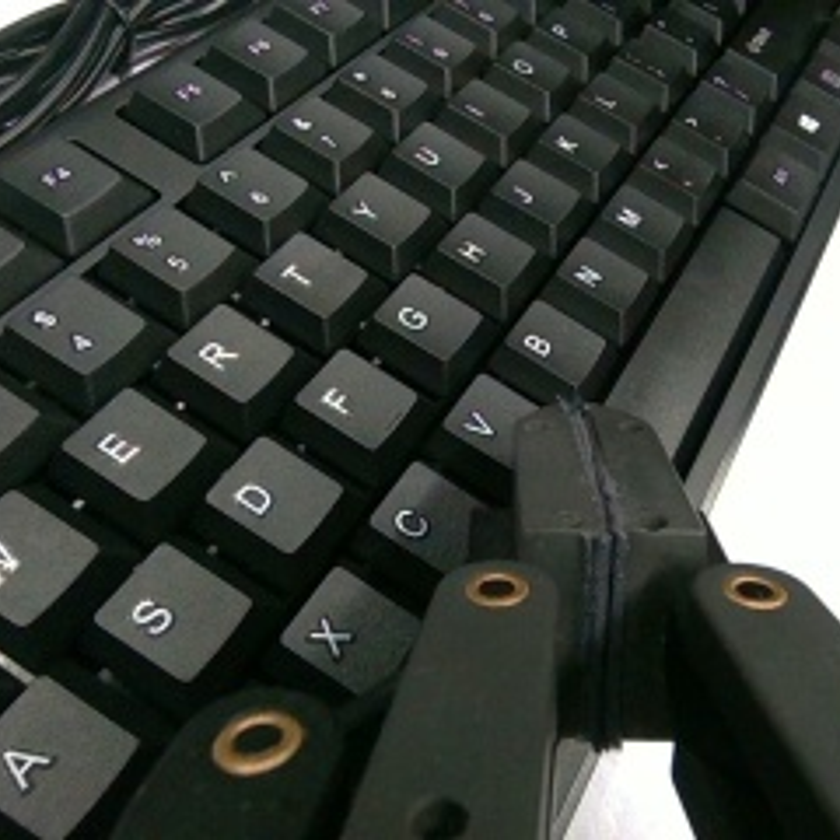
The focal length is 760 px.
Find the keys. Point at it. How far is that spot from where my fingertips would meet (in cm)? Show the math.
Where the fingertips would meet: pixel (575, 470), depth: about 11.4 cm
Keys: pixel (295, 299), depth: about 11.8 cm
Ahead = object depth - fingertip depth = 11.8 - 11.4 = 0.4 cm
Right of the fingertips: about -4.3 cm
Down from the fingertips: about -2.6 cm
Distance = sqrt(ahead^2 + right^2 + down^2) = sqrt(0.4^2 + (-4.3)^2 + (-2.6)^2) = 5.0 cm
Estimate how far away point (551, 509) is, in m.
0.079
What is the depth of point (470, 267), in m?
0.130
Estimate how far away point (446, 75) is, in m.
0.156
